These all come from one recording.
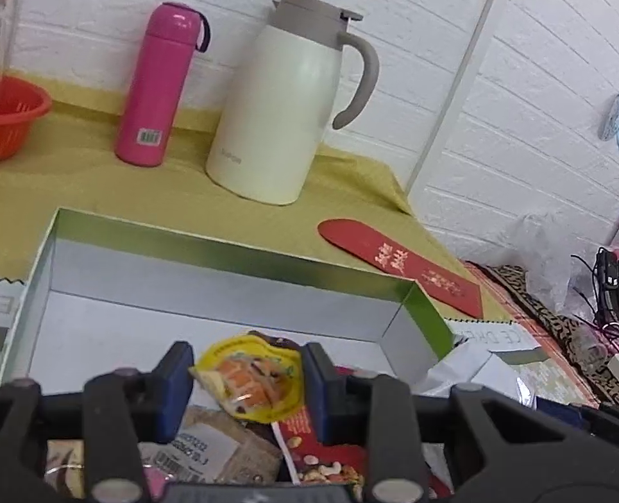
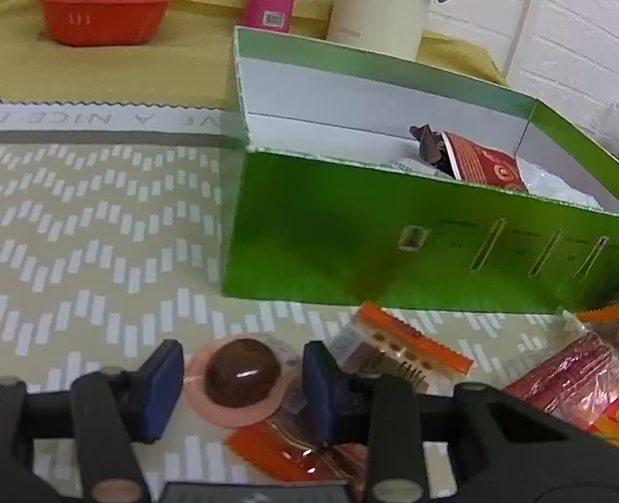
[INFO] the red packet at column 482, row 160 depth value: 30 cm
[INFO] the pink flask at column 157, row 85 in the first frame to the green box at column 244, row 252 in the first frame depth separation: 18 cm
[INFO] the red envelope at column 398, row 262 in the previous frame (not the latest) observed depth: 58 cm
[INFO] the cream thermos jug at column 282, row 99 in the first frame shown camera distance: 54 cm
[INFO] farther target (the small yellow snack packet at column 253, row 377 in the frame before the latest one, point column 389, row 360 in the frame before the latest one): Point column 389, row 360 in the frame before the latest one
